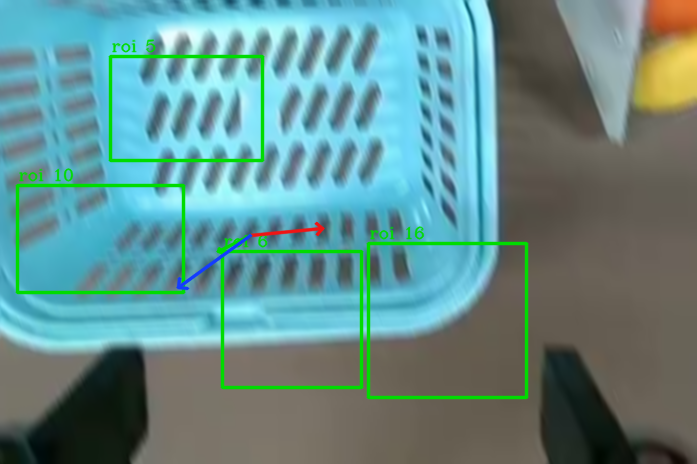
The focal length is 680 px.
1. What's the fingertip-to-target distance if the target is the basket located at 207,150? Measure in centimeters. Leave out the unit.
43.7
